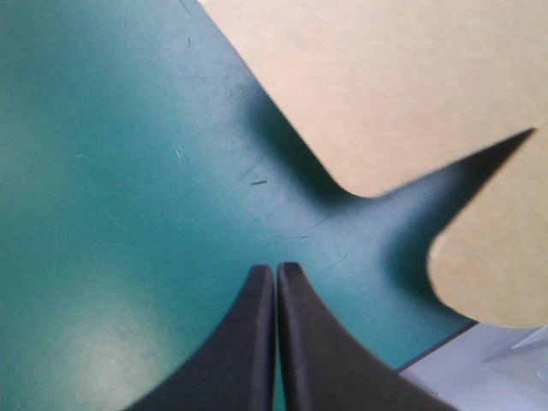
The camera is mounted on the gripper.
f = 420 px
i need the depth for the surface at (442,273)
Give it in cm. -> It's about 22.2 centimetres away.
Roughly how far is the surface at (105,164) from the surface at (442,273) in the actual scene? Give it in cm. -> Close to 20.0 centimetres.
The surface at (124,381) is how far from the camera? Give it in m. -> 0.238 metres, roughly.
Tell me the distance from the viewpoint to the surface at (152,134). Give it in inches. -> 10.2 inches or so.
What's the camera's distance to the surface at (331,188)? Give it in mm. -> About 258 millimetres from the camera.
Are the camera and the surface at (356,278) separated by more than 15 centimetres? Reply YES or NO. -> YES
